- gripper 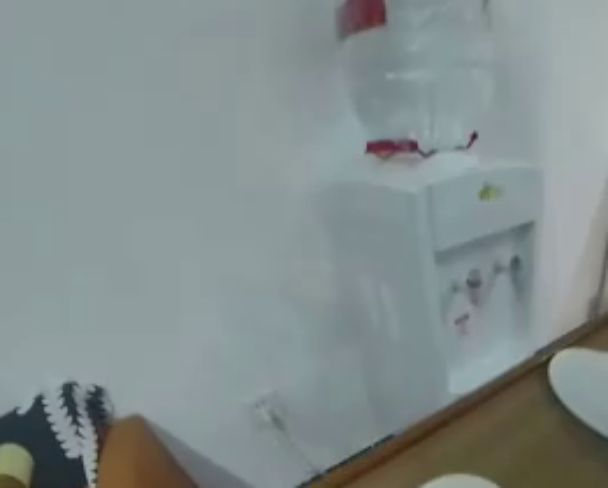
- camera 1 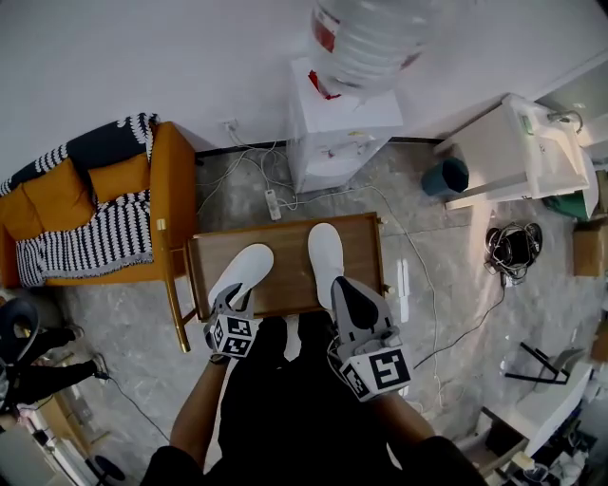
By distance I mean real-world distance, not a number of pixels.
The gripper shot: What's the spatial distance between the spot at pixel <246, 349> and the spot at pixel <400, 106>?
Close to 55.0 cm.
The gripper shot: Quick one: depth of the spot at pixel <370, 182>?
Its depth is about 56.2 cm.
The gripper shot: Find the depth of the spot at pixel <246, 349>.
About 77.5 cm from the camera.
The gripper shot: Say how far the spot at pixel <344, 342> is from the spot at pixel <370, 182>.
My estimate is 42.0 cm.
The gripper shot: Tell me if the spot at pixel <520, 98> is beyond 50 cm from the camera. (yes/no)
Yes
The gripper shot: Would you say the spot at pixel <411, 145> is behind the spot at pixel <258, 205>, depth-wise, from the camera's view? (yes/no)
No
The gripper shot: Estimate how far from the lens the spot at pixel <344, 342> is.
Depth: 83.0 cm.
